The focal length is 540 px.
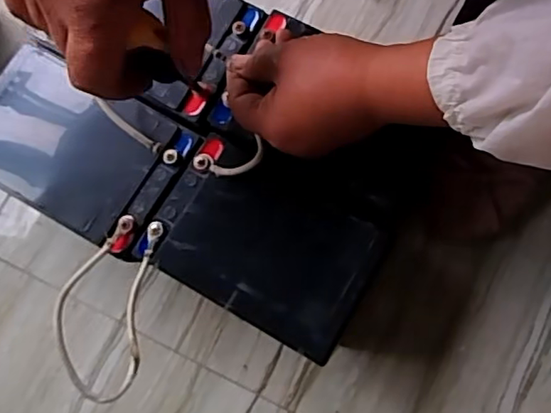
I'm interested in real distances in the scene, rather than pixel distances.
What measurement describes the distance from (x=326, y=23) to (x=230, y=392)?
1.082ft

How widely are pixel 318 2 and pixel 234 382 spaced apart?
1.121ft

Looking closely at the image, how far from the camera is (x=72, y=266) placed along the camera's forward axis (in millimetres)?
524

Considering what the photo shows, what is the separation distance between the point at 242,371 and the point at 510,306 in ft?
0.751

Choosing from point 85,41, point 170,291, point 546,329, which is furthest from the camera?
point 170,291

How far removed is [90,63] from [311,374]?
11.59 inches

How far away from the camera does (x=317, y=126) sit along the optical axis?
0.318m

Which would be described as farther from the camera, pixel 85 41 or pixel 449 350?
pixel 449 350

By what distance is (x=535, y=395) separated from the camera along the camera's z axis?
419mm

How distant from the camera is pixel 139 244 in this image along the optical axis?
0.409 metres

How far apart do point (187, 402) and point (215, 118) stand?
238 millimetres

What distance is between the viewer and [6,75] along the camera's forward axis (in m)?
0.442

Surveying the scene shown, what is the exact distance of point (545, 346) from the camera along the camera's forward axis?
42.2cm

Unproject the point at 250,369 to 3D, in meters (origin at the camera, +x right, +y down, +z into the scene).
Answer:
(-0.013, 0.131, 0.479)

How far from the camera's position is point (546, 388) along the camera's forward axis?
0.416 m

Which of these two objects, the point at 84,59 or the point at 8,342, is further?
the point at 8,342

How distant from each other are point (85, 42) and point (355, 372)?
1.035ft

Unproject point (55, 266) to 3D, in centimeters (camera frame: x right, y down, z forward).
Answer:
(-17.4, 4.6, 53.0)

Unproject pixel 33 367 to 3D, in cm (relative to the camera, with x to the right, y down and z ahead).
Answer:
(-18.4, 12.6, 52.5)

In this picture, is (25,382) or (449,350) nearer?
(449,350)

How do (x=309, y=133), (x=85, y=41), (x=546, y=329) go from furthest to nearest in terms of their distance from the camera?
(x=546, y=329) > (x=309, y=133) > (x=85, y=41)

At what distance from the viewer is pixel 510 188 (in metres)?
0.406

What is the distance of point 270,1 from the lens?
510mm
